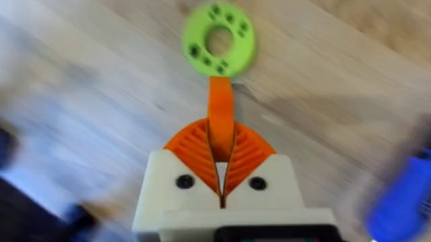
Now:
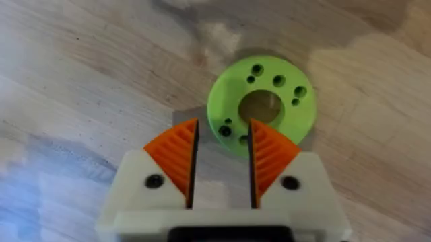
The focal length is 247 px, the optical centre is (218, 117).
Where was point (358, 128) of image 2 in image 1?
[290, 64]
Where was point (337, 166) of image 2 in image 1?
[277, 95]
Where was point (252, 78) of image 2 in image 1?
[213, 16]
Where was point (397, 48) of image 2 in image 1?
[312, 6]
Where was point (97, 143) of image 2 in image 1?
[107, 68]
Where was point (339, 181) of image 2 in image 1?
[279, 108]
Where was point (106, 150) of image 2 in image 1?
[111, 74]
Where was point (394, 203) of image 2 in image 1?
[324, 131]
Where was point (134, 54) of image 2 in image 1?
[143, 5]
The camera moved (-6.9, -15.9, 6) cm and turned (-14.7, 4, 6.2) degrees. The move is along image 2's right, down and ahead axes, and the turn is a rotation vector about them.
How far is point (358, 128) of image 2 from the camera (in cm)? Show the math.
Same point in image 1: (290, 64)
Lens distortion: small
Corrected for the turn = (290, 64) rotated by (14.7, -4, -6.2) degrees = (267, -14)
Disparity in y = -14 - 128 = -142 px
Pixels from centre = -14 - 117 = -131 px
Depth = (focal length * move down - pixels from centre * move ahead) / disparity = (247 * (-15.9) - (-131) * 6) / (-142) = (-3927.3 - (-786)) / (-142) = -3141.3 / (-142) = 22.1 cm
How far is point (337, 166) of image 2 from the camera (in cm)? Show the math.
Same point in image 1: (277, 95)
Lens distortion: small
Corrected for the turn = (277, 95) rotated by (14.7, -4, -6.2) degrees = (256, 23)
Disparity in y = 23 - 166 = -143 px
Pixels from centre = 23 - 117 = -94 px
Depth = (focal length * move down - pixels from centre * move ahead) / disparity = (247 * (-15.9) - (-94) * 6) / (-143) = (-3927.3 - (-564)) / (-143) = -3363.3 / (-143) = 23.5 cm
